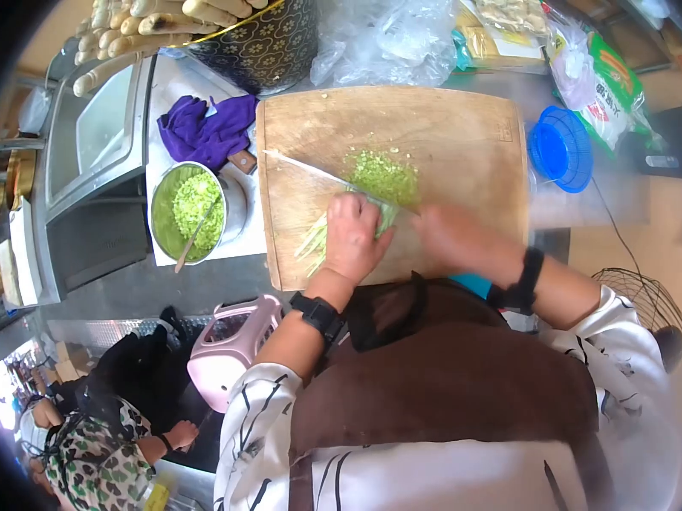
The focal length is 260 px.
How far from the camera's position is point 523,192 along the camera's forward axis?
1.333ft

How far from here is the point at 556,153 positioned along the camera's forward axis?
0.402 m

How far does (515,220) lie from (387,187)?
26.6 centimetres

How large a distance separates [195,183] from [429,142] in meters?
0.403

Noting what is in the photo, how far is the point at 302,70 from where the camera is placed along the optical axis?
36.3cm

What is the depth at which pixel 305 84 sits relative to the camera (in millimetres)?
398

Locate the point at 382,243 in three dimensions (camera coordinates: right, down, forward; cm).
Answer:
(6.1, -1.7, 39.0)

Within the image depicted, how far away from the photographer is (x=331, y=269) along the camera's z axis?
1.215ft

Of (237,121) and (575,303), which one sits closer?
(575,303)

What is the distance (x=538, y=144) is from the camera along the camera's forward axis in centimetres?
40.0

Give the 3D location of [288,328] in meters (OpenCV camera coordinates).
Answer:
(-0.068, 0.092, 0.321)

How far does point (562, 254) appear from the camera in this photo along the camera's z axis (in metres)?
1.006

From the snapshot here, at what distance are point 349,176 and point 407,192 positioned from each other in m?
0.094

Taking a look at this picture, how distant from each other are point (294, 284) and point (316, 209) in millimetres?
135

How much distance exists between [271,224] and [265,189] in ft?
0.193

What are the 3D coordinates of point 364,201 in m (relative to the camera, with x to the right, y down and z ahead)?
(0.032, -0.076, 0.368)

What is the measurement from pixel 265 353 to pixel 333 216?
20.8 centimetres

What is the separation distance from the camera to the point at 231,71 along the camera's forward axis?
0.276 meters

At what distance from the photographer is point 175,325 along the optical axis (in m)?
1.239
